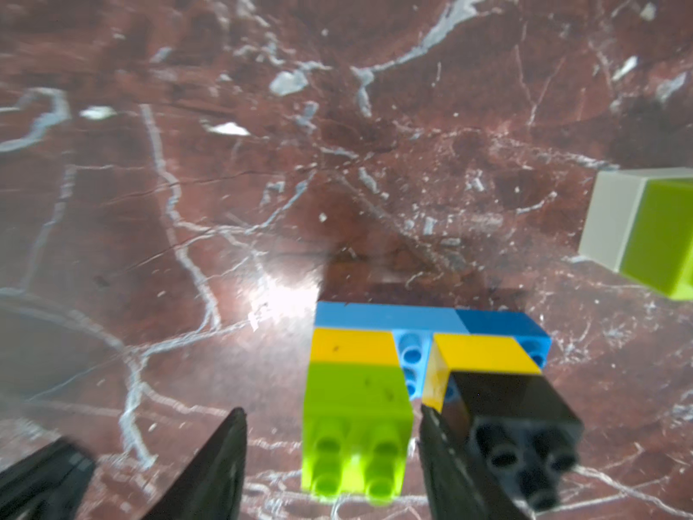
[request] Compute the depth of the light-blue crossbar at (x=391, y=317) in camera coordinates.
[reply] about 5.0 inches
[request] In this picture, how far from the camera is the red-brown marble tabletop at (x=103, y=180)?
[reply] about 4.5 inches
[request] Say which is more distant from the camera: the spot at pixel (x=387, y=63) or the spot at pixel (x=84, y=326).
[reply] the spot at pixel (x=84, y=326)
[request] which one is more distant the spot at pixel (x=283, y=271) or the spot at pixel (x=156, y=476)
[reply] the spot at pixel (x=156, y=476)
[request] From the camera, how far is the spot at pixel (x=109, y=377)?
[reply] about 5.9 inches
[request] Please tell me the depth of the spot at pixel (x=640, y=92) as seen from the camera.
[reply] about 4.3 inches
[request] Not the pixel distance, the real one: how far is the spot at pixel (x=109, y=377) from the spot at pixel (x=640, y=92)?
[reply] about 10.3 inches
